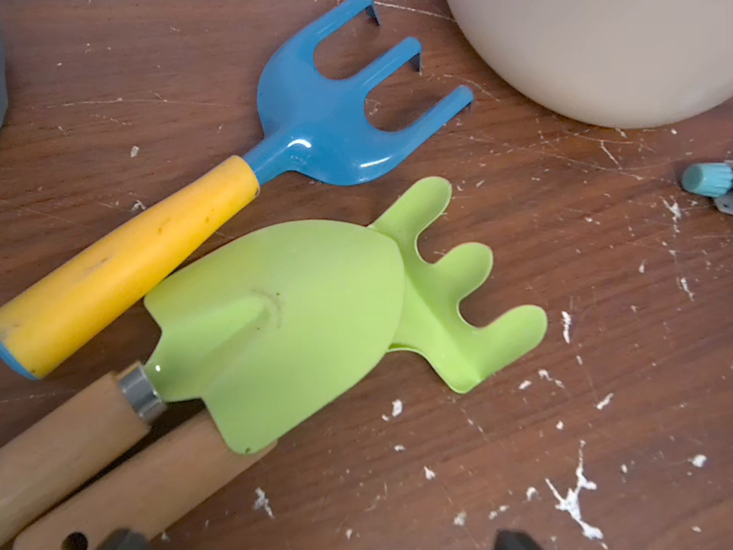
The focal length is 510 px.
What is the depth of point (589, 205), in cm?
24.2
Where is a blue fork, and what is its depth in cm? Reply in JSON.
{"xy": [321, 139], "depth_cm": 20.7}
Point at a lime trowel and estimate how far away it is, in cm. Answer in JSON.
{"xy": [276, 318], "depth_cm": 17.7}
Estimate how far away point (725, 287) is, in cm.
24.0
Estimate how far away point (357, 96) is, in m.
0.214
